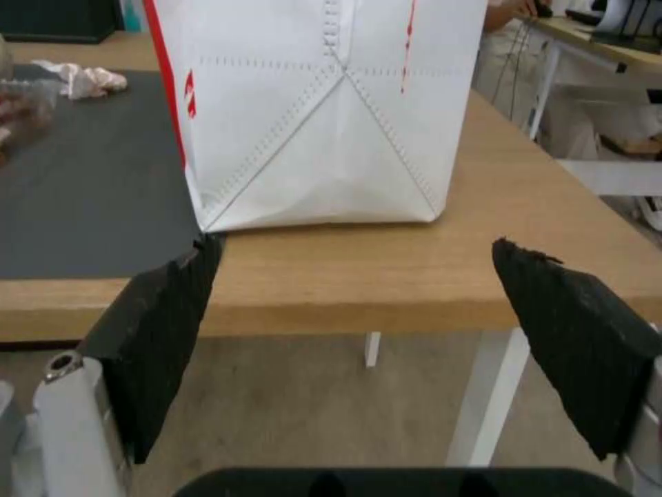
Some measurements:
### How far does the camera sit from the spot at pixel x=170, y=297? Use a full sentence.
The range from the camera to the spot at pixel x=170, y=297 is 9.5 cm.

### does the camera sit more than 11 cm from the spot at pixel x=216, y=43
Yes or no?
yes

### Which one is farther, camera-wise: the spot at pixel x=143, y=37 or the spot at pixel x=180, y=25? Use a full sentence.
Seen from the camera, of the spot at pixel x=143, y=37 and the spot at pixel x=180, y=25 the further one is the spot at pixel x=143, y=37.

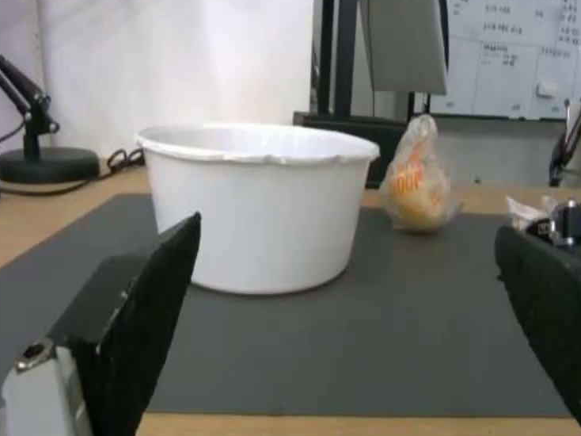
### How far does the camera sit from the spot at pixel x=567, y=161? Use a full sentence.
The range from the camera to the spot at pixel x=567, y=161 is 201.5 cm.

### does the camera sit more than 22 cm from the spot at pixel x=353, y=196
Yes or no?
yes

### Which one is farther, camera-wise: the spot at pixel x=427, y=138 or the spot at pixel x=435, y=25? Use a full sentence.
Seen from the camera, of the spot at pixel x=427, y=138 and the spot at pixel x=435, y=25 the further one is the spot at pixel x=435, y=25.

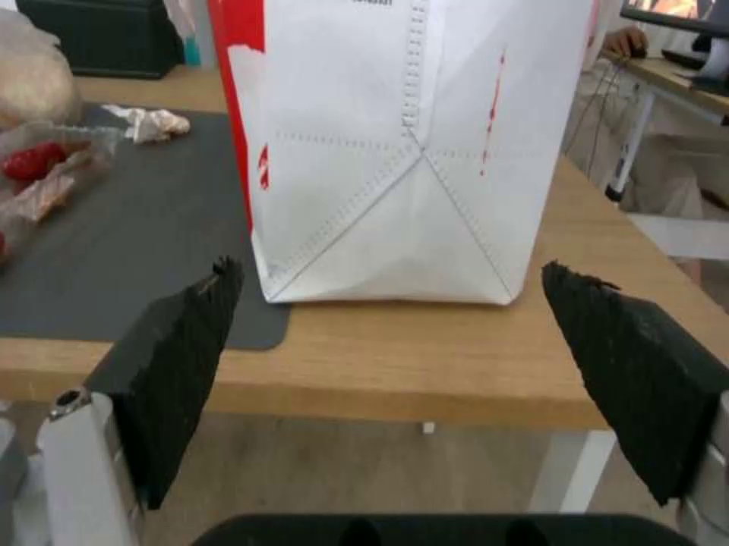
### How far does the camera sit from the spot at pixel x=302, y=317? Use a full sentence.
The range from the camera to the spot at pixel x=302, y=317 is 28.4 cm.

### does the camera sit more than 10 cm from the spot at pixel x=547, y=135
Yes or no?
yes

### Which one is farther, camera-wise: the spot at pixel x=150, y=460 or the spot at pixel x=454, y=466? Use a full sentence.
Seen from the camera, of the spot at pixel x=150, y=460 and the spot at pixel x=454, y=466 the further one is the spot at pixel x=454, y=466.

